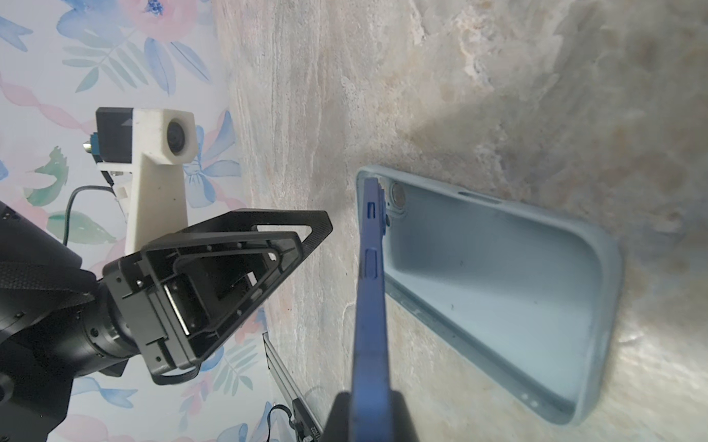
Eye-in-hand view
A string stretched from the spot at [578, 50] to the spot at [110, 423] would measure 797mm.
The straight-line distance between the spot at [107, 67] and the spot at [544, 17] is 669mm.
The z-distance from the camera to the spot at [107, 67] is 568mm.
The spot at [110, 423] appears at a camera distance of 614mm.
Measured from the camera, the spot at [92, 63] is 559mm away.
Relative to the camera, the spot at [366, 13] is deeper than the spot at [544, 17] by 88mm.
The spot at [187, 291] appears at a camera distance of 194mm.
